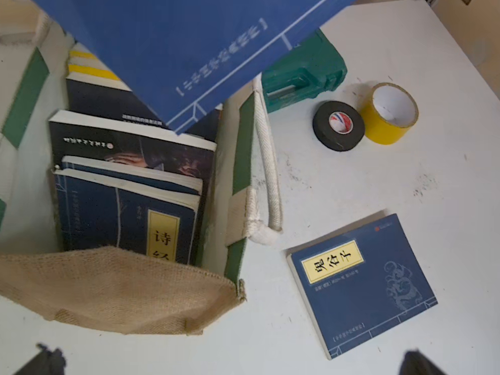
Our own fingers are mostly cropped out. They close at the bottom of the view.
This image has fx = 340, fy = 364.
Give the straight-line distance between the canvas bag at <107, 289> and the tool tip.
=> 17.8 centimetres
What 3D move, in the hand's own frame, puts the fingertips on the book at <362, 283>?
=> 18.2 centimetres to the right, 24.5 centimetres down, 29.3 centimetres forward
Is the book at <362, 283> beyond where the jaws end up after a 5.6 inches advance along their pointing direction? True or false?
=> true
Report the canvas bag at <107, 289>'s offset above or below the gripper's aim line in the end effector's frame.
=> 9.1 centimetres down
